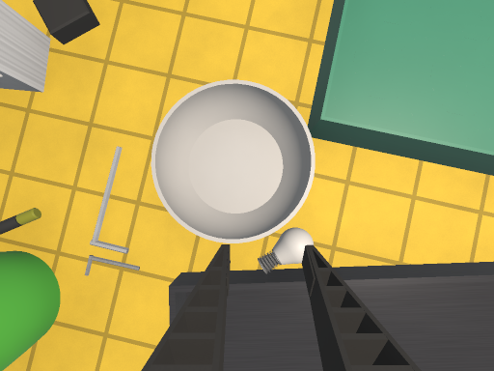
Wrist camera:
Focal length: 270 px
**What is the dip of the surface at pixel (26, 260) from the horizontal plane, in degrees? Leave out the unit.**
83

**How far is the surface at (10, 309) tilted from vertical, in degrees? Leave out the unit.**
3

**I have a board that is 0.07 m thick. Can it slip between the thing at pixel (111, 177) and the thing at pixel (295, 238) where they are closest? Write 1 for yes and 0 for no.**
1

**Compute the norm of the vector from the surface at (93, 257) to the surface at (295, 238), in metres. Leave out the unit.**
0.16

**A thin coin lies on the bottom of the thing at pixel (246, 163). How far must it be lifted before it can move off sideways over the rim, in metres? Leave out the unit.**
0.03

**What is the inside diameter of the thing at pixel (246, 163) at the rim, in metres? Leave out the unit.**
0.11

